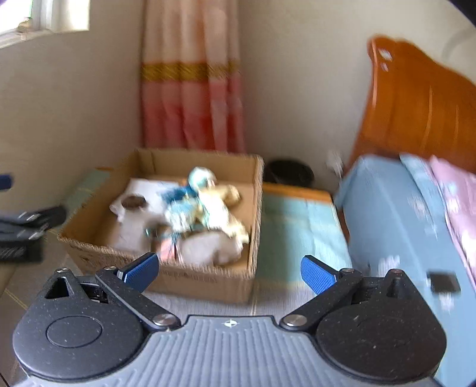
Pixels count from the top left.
Query: Moving the cardboard box at (86,234) away from the photo's centre by pulling: which side is the puller on, right or left?
Result: left
Query: To slide the cardboard box at (86,234) away from the centre of the photo, which side of it should I push, left or right?
Result: right
